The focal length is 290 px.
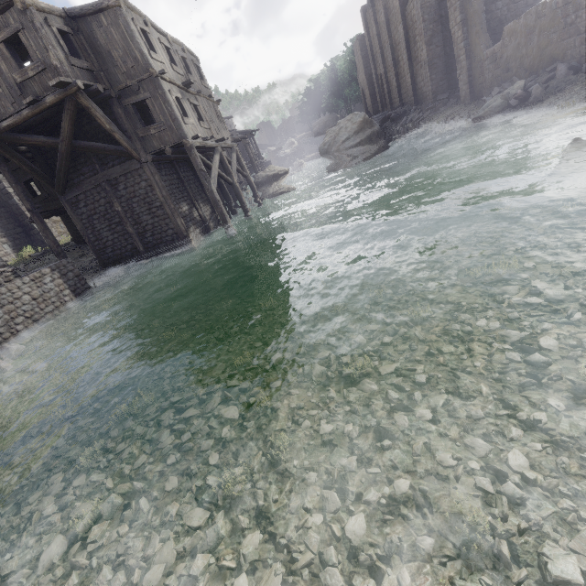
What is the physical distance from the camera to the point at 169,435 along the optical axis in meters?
3.96

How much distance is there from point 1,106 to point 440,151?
19.0 meters

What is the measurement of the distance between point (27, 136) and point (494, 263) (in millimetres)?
17479

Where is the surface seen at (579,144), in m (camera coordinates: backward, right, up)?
(-6.71, 6.55, 3.41)

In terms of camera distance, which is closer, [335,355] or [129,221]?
[335,355]

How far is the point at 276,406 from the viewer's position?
384 cm

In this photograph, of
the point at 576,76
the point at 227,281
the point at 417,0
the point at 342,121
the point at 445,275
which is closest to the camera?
the point at 445,275

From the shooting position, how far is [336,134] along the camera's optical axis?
99.0 feet

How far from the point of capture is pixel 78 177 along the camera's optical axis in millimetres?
14383

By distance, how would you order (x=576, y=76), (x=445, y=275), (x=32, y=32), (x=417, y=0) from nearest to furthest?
(x=445, y=275) → (x=32, y=32) → (x=576, y=76) → (x=417, y=0)

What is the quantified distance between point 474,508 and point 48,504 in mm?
4633

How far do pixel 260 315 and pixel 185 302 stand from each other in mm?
3235

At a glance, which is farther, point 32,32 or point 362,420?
point 32,32

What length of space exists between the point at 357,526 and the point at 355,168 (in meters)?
22.1

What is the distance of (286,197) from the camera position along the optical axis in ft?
68.9

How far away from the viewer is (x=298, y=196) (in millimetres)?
19375

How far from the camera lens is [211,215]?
19.1 m

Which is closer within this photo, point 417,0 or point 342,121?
point 417,0

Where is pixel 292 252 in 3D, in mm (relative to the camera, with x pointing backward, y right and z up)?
(-9383, -15, 1305)

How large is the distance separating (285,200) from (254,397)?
58.7 feet

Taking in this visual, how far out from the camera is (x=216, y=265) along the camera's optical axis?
35.7ft

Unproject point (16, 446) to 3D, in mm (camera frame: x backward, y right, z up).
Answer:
(-4805, -4527, -2515)

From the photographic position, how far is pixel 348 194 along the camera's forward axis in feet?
48.1
